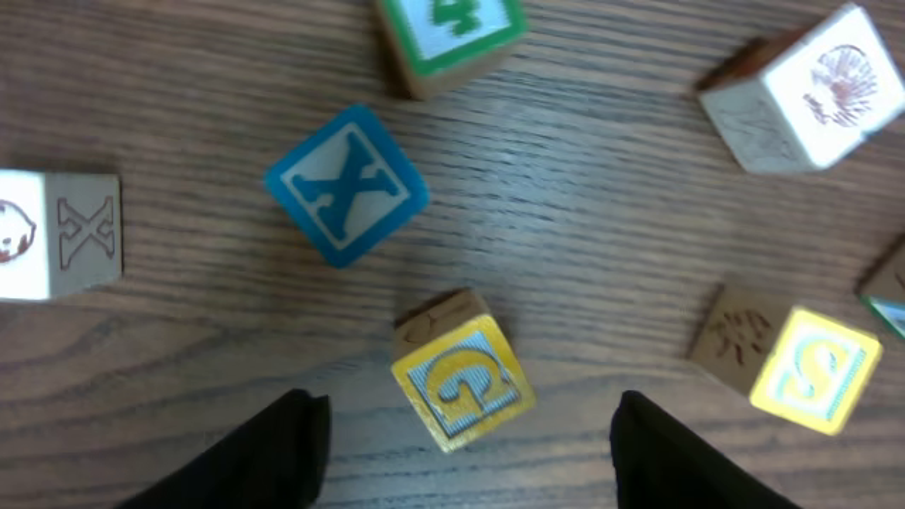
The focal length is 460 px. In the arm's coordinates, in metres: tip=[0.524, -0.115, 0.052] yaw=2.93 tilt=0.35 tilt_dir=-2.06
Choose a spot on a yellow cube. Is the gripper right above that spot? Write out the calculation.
Yellow cube: at (457, 369)
Where the gripper would land: (441, 373)
Offset right in the picture ≈ 0.004 m
Offset up in the picture ≈ 0.001 m
Picture right, in the arm's axes = (cos(yaw), sin(yaw)) = (cos(2.93), sin(2.93)) = (-0.978, 0.210)
Picture up, in the arm's axes = (-sin(yaw), cos(yaw)) = (-0.210, -0.978)
Move = offset right × picture right + offset up × picture up = 0.004 × (-0.978, 0.210) + 0.001 × (-0.210, -0.978) = (-0.004, 0.000) m
New position = tip + move = (0.524, -0.115) + (-0.004, 0.000) = (0.520, -0.115) m
Distance to move = √((-0.004)² + 0.000²) = 0.004 m
Lined up (within 0.02 m)? 0.004 < 0.02, so yes
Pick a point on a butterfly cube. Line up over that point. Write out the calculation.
Butterfly cube: at (778, 351)
Where the gripper would land: (441, 373)
Offset right in the picture ≈ 0.094 m
Offset up in the picture ≈ 0.004 m
Picture right, in the arm's axes = (cos(yaw), sin(yaw)) = (cos(2.93), sin(2.93)) = (-0.978, 0.210)
Picture up, in the arm's axes = (-sin(yaw), cos(yaw)) = (-0.210, -0.978)
Move = offset right × picture right + offset up × picture up = 0.094 × (-0.978, 0.210) + 0.004 × (-0.210, -0.978) = (-0.093, 0.016) m
New position = tip + move = (0.524, -0.115) + (-0.093, 0.016) = (0.431, -0.099) m
Distance to move = √((-0.093)² + 0.016²) = 0.094 m
Lined up before the move (within 0.02 m)? 0.094 ≥ 0.02, so no
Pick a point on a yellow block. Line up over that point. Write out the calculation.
Yellow block: at (825, 358)
Where the gripper would land: (441, 373)
Offset right in the picture ≈ 0.109 m
Offset up in the picture ≈ 0.001 m
Picture right, in the arm's axes = (cos(yaw), sin(yaw)) = (cos(2.93), sin(2.93)) = (-0.978, 0.210)
Picture up, in the arm's axes = (-sin(yaw), cos(yaw)) = (-0.210, -0.978)
Move = offset right × picture right + offset up × picture up = 0.109 × (-0.978, 0.210) + 0.001 × (-0.210, -0.978) = (-0.107, 0.022) m
New position = tip + move = (0.524, -0.115) + (-0.107, 0.022) = (0.417, -0.093) m
Distance to move = √((-0.107)² + 0.022²) = 0.109 m
Lined up before the move (within 0.02 m)? 0.109 ≥ 0.02, so no
